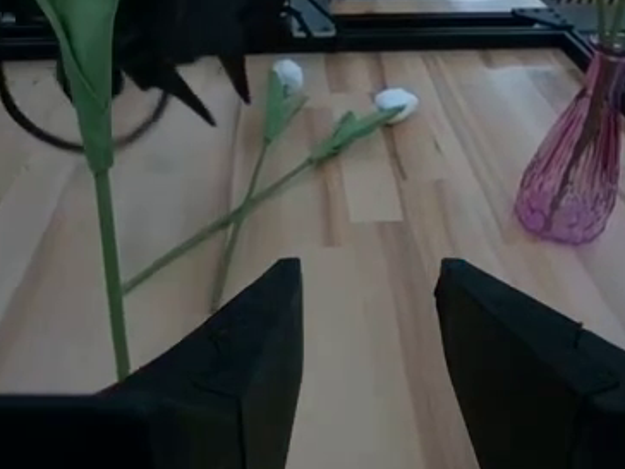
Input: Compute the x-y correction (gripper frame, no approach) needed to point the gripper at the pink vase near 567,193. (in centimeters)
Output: Right: 16.1 centimeters, down: 8.7 centimeters
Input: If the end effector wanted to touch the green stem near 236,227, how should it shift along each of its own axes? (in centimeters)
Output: Left: 7.7 centimeters, down: 12.1 centimeters, forward: 28.7 centimeters
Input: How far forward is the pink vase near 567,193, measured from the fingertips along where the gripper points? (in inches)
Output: 10.7 inches
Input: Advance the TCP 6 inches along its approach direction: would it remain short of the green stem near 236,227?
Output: Yes
